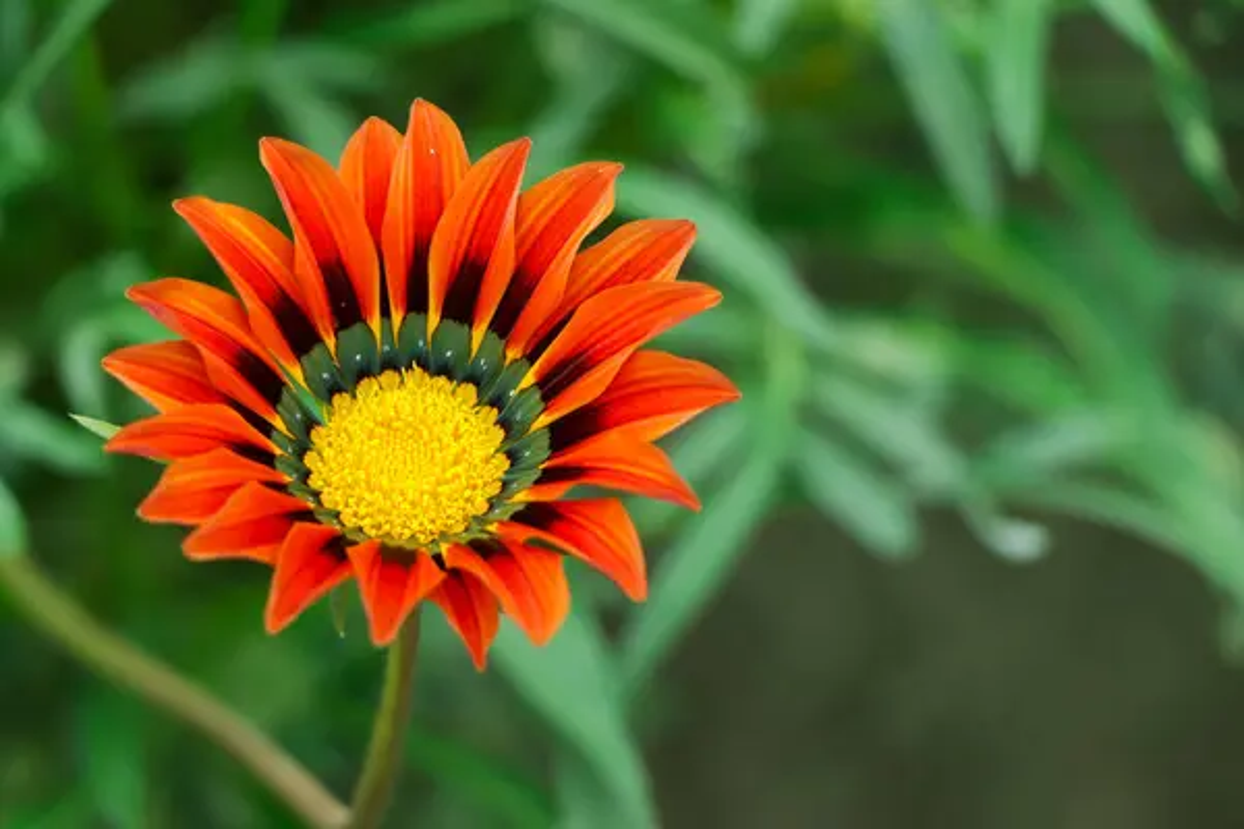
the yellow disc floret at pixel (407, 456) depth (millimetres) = 312
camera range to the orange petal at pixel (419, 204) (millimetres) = 311
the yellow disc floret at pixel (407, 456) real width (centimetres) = 2.4
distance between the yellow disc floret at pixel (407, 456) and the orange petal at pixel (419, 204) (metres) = 0.031
